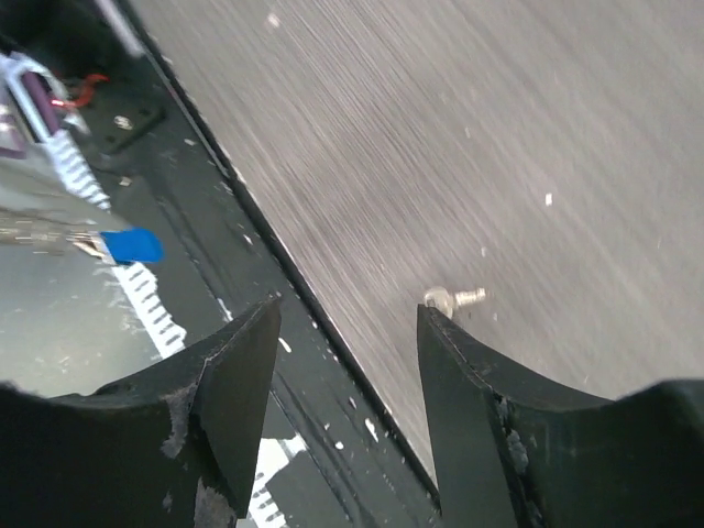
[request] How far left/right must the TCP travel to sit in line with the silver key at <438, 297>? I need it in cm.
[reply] 6.7 cm right
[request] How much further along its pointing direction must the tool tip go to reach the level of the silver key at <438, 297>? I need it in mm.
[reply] 109 mm
